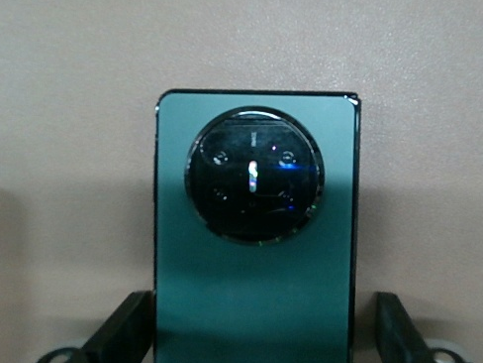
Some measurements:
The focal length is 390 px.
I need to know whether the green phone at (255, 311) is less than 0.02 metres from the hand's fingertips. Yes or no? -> no
